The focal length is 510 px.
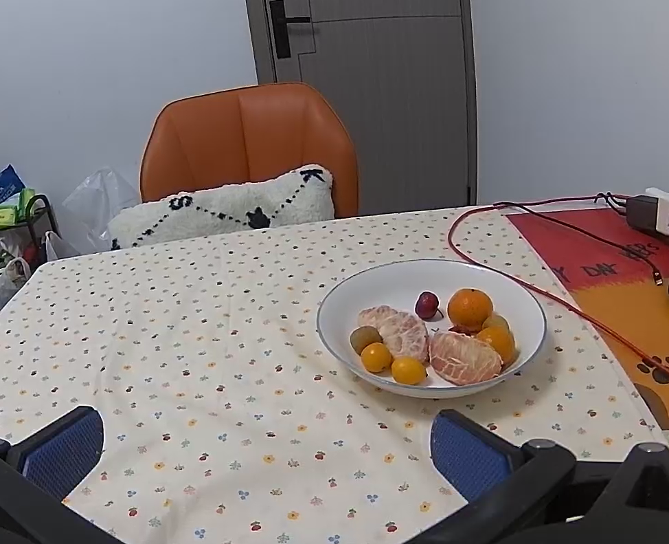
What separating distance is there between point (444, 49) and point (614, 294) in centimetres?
169.7

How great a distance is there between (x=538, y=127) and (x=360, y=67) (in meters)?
0.773

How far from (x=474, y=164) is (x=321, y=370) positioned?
75.36 inches

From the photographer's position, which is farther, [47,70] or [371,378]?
[47,70]

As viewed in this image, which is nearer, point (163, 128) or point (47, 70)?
point (163, 128)

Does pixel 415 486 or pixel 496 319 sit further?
pixel 496 319

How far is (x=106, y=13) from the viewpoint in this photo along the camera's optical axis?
171.9 centimetres

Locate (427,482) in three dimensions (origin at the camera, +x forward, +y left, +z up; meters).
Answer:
(0.329, -0.067, -0.143)

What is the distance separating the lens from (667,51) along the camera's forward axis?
0.829 m

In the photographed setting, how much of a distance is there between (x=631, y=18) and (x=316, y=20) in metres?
1.253

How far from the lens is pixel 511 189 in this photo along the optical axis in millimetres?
1829

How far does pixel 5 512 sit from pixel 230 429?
1.106 feet

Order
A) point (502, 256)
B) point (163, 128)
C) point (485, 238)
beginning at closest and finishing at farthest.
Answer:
1. point (502, 256)
2. point (485, 238)
3. point (163, 128)

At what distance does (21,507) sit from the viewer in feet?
0.191

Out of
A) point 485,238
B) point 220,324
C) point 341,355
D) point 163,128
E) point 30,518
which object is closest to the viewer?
point 30,518

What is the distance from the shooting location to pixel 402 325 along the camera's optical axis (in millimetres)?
462

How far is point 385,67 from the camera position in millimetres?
1952

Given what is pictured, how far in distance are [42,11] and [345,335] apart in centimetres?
204.0

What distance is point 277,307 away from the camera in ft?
1.817

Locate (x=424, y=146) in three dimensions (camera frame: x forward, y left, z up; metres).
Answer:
(2.118, -0.389, 0.532)

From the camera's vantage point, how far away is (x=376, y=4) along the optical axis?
6.009 ft

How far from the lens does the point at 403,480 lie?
334 mm

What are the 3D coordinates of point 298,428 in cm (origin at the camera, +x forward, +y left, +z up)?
(39.0, 2.7, -12.3)
